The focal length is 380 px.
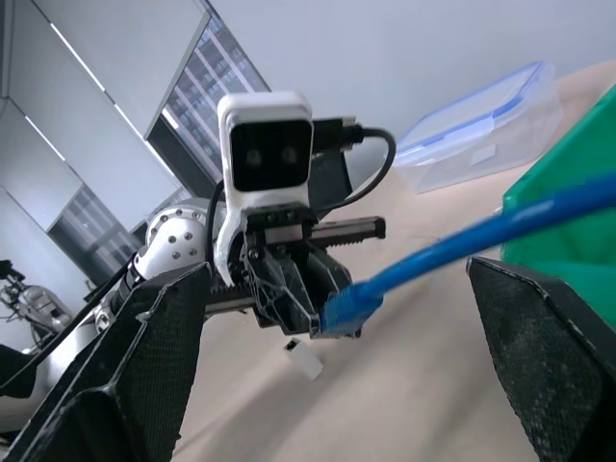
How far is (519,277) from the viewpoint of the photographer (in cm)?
7.6

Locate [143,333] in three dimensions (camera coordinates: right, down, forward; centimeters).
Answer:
(-2.7, 1.8, 6.5)

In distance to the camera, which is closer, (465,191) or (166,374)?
(166,374)

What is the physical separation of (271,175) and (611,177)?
148 mm

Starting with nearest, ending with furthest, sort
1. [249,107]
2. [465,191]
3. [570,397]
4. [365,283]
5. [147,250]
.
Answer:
[570,397] < [365,283] < [249,107] < [147,250] < [465,191]

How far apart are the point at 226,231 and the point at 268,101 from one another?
0.233 feet

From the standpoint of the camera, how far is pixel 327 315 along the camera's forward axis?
0.12 meters

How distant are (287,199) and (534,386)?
14.9 cm

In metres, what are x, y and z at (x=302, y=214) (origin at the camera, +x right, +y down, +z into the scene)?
(0.000, -0.008, 0.192)

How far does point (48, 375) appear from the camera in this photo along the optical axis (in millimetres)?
324

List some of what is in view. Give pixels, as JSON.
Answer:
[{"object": "cable", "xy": [461, 245]}]

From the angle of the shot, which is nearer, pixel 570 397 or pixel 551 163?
pixel 570 397

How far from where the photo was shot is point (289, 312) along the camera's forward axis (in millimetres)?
165

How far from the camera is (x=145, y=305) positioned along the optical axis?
0.233 ft

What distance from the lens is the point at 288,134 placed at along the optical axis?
0.18 metres

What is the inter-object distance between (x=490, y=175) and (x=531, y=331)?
405 millimetres

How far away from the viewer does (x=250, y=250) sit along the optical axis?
0.597 feet

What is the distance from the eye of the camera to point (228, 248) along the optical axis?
201 millimetres
